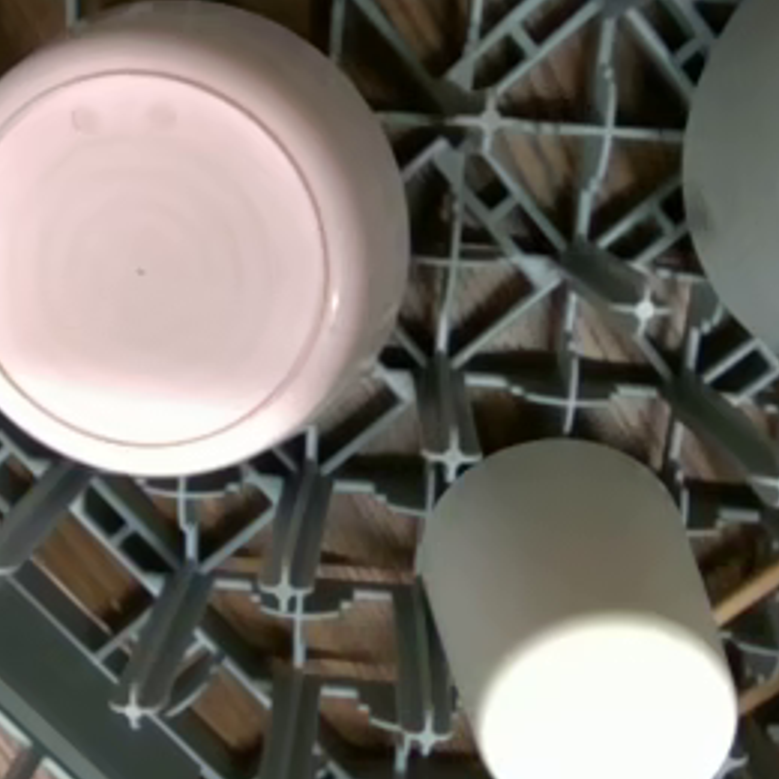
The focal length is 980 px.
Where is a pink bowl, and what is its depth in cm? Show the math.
Pixel: (172, 208)
Endpoints: (64, 39), (275, 443)
Apparent size = √((275 − 64)² + (443 − 39)²) = 456 px
True size ≈ 9.5 cm
Depth = focal length × true size ÷ apparent size = 980 × 9.5 ÷ 456 = 20.4 cm
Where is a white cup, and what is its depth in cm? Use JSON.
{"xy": [564, 582], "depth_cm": 21.7}
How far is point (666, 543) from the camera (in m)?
0.236
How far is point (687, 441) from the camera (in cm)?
29.6
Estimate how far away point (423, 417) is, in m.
0.265
